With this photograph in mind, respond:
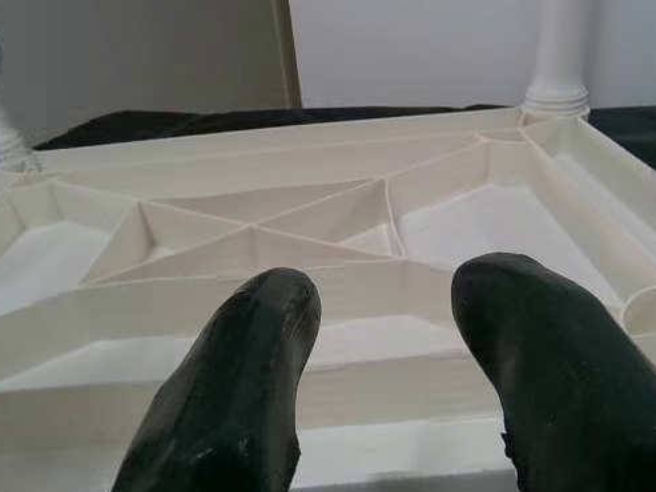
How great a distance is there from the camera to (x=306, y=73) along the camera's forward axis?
65.1 cm

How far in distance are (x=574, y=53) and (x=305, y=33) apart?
0.31 m

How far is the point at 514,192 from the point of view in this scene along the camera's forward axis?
378mm

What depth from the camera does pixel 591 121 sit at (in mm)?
490

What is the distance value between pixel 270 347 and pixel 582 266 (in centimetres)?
24.6

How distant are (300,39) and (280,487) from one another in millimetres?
633

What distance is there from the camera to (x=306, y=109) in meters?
0.67

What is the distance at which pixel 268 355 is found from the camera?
69mm

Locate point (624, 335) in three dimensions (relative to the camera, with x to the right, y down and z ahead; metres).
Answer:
(0.038, 0.011, 0.068)

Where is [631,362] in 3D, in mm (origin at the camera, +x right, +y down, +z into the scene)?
(36, 14, 63)

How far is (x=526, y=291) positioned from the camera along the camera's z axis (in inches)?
3.12

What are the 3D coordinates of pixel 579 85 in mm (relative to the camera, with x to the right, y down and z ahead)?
(225, -144, 469)

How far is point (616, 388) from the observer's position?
60 mm

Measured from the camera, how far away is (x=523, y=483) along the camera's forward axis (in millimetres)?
75

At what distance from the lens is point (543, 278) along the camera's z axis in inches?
3.19
